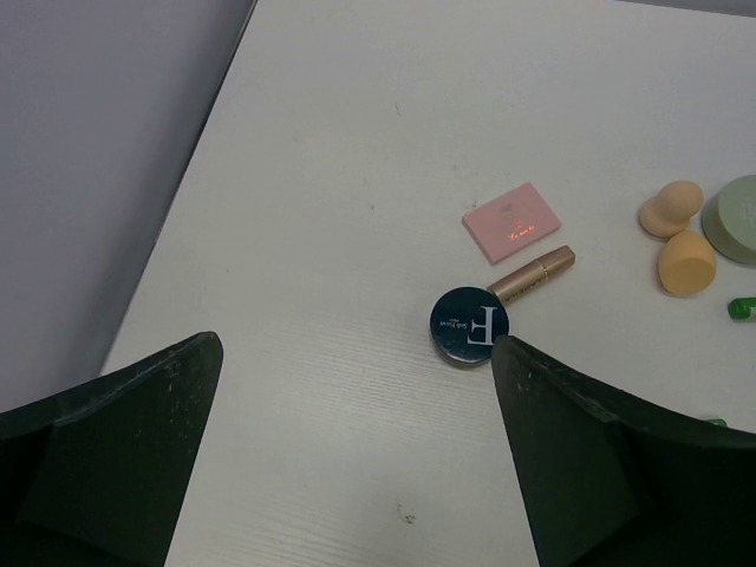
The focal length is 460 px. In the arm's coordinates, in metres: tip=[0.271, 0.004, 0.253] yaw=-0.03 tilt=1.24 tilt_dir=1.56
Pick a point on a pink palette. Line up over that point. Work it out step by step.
Pink palette: at (517, 217)
Going straight down, the gripper lands at: (379, 417)
Error right in the picture ≈ 0.125 m
Error up in the picture ≈ 0.173 m
Picture right, in the arm's axes = (cos(yaw), sin(yaw)) = (cos(-0.03), sin(-0.03)) = (1.000, -0.030)
Picture up, in the arm's axes = (-sin(yaw), cos(yaw)) = (0.030, 1.000)
Move = error right * picture right + error up * picture up = 0.125 * (1.000, -0.030) + 0.173 * (0.030, 1.000) = (0.130, 0.169) m
New position = tip + move = (0.271, 0.004) + (0.130, 0.169) = (0.401, 0.173) m
Length of the move = sqrt(0.130^2 + 0.169^2) = 0.213 m
Lined up to begin with (within 0.02 m)? 0.213 >= 0.02, so no
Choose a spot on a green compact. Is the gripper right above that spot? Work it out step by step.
Green compact: at (728, 217)
Going straight down, the gripper lands at: (379, 417)
Error right in the picture ≈ 0.293 m
Error up in the picture ≈ 0.158 m
Picture right, in the arm's axes = (cos(yaw), sin(yaw)) = (cos(-0.03), sin(-0.03)) = (1.000, -0.030)
Picture up, in the arm's axes = (-sin(yaw), cos(yaw)) = (0.030, 1.000)
Move = error right * picture right + error up * picture up = 0.293 * (1.000, -0.030) + 0.158 * (0.030, 1.000) = (0.298, 0.149) m
New position = tip + move = (0.271, 0.004) + (0.298, 0.149) = (0.569, 0.153) m
Length of the move = sqrt(0.298^2 + 0.149^2) = 0.333 m
Lined up (within 0.02 m)? 0.333 >= 0.02, so no
